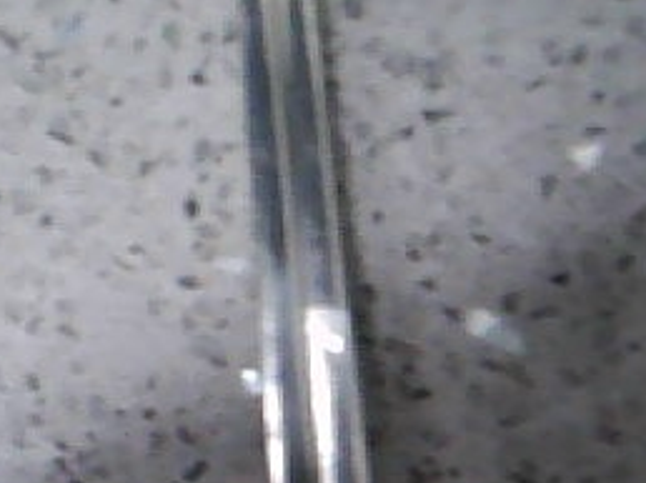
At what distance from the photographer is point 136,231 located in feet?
0.460

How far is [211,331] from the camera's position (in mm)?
140

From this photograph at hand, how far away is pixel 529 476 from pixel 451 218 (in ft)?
0.101

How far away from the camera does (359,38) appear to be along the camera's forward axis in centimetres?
13.8

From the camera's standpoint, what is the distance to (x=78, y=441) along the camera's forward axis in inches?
5.56

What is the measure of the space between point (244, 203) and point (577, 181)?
1.47 inches

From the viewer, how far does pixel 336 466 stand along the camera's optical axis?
0.140m

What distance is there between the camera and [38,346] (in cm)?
14.1

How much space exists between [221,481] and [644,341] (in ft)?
0.166

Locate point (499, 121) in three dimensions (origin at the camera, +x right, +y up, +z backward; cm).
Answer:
(2.0, 1.3, -13.8)

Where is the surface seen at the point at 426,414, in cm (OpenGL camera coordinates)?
(1.2, -2.0, -13.9)

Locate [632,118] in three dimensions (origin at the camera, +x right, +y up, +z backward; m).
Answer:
(0.034, 0.013, -0.137)

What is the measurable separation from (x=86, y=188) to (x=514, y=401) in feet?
0.177

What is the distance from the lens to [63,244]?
14.0cm

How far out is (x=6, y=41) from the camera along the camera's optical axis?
140mm

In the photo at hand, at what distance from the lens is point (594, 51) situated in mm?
137

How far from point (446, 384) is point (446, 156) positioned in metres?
0.026
